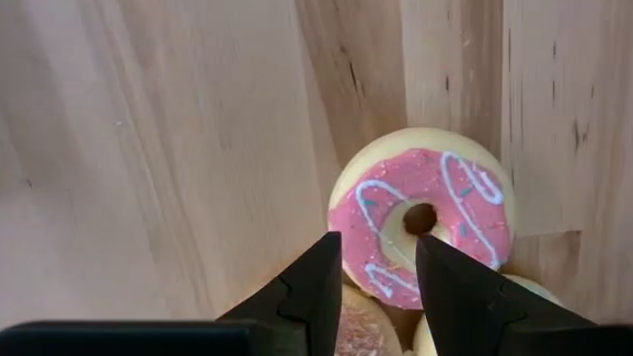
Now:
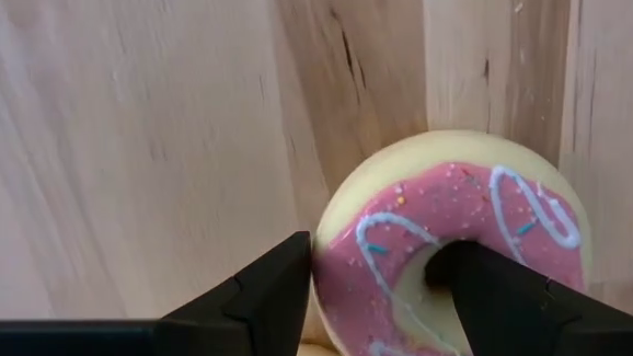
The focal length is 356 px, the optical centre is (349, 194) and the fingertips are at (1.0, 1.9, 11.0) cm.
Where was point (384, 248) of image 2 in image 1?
[373, 203]
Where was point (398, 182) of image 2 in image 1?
[382, 161]
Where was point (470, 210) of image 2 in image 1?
[428, 179]
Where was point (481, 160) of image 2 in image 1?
[435, 147]
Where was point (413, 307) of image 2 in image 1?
[394, 242]
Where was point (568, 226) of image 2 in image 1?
[494, 189]
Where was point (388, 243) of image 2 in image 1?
[376, 200]
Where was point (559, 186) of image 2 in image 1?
[489, 164]
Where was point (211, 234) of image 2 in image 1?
[260, 198]
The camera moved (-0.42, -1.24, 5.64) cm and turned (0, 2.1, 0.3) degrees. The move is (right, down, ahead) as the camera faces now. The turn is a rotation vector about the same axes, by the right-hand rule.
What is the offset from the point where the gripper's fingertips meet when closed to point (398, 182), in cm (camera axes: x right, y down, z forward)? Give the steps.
Match in image 1: (382, 161)
Lens distortion: small
Corrected for the turn = (382, 161) rotated by (0, -2.1, -0.3) degrees = (369, 161)
Parallax in x = 369 - 398 = -29 px
Pixels from centre = 369 - 349 = 20 px
Depth = (focal length · move right - pixels from centre · move ahead) / parallax = (356 · (-0.42) - 20 · 5.64) / (-29) = (-149.52 - 112.8) / (-29) = -262.32 / (-29) = 9.0 cm
Right of the camera = (x - centre x) · depth / focal length = (398 - 349) · 9.0 / 356 = 1.2 cm
Down from the camera = (y - centre y) · depth / focal length = (182 - 194) · 9.0 / 356 = -0.3 cm
Offset = (right, down, depth) - fingertips = (1.2, -0.3, 9.0) - (1.0, 1.9, 11.0) = (0.2, -2.2, -2.0) cm
Between the fingers? no
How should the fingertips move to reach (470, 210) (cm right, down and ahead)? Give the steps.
Match in image 1: (428, 179)
Lens distortion: small
Corrected for the turn = (428, 179) rotated by (0, -2.1, -0.3) degrees = (414, 179)
Parallax in x = 414 - 470 = -56 px
Pixels from centre = 414 - 349 = 65 px
Depth = (focal length · move right - pixels from centre · move ahead) / parallax = (356 · (-0.42) - 65 · 5.64) / (-56) = (-149.52 - 366.6) / (-56) = -516.12 / (-56) = 9.2 cm
Right of the camera = (x - centre x) · depth / focal length = (470 - 349) · 9.2 / 356 = 3.1 cm
Down from the camera = (y - centre y) · depth / focal length = (210 - 194) · 9.2 / 356 = 0.4 cm
Offset = (right, down, depth) - fingertips = (3.1, 0.4, 9.2) - (1.0, 1.9, 11.0) = (2.1, -1.5, -1.8) cm
Between the fingers? no
